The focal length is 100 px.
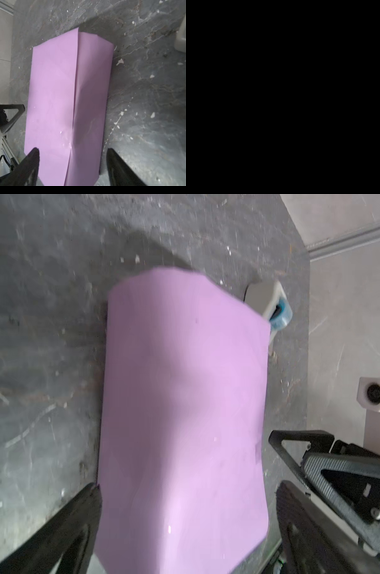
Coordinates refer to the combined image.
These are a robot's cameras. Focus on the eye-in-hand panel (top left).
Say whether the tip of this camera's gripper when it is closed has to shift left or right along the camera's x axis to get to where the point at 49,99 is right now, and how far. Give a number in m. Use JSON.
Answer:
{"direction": "left", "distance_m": 0.044}

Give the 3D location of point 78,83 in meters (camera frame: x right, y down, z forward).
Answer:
(-0.017, -0.011, 0.119)

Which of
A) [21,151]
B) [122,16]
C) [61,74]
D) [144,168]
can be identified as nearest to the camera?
[61,74]

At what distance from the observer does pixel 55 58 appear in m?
0.134

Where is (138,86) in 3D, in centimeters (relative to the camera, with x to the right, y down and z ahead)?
(5.9, -0.8, 15.5)

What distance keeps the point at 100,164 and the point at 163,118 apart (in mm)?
119

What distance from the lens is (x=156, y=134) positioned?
0.143 meters

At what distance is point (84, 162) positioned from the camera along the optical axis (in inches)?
5.50

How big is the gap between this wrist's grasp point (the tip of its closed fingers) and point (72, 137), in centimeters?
2.8

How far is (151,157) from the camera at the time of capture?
14.5 cm

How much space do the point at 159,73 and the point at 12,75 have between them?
0.591 meters

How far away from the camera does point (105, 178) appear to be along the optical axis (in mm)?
176

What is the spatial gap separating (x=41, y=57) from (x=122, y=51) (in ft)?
0.410

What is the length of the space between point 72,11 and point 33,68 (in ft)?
0.511

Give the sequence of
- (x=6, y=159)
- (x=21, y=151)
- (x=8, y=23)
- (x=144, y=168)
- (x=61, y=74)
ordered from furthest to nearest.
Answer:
(x=8, y=23)
(x=6, y=159)
(x=21, y=151)
(x=144, y=168)
(x=61, y=74)

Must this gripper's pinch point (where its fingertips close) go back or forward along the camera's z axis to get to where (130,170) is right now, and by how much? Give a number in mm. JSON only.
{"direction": "back", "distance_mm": 20}

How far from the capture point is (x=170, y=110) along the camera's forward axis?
0.137 metres

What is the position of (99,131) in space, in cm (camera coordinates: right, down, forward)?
(0.7, 5.5, 16.3)

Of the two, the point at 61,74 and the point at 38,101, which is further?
the point at 38,101

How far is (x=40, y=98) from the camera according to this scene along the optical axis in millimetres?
153

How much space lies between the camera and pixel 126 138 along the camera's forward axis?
6.36 inches

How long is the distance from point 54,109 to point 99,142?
0.086m

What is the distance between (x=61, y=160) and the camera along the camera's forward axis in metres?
0.126

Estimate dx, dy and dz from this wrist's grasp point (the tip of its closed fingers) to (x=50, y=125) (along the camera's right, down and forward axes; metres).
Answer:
(-0.041, -0.008, 0.046)

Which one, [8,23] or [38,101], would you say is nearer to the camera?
[38,101]

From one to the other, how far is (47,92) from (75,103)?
0.054 m

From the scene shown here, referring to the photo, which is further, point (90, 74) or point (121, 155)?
point (121, 155)
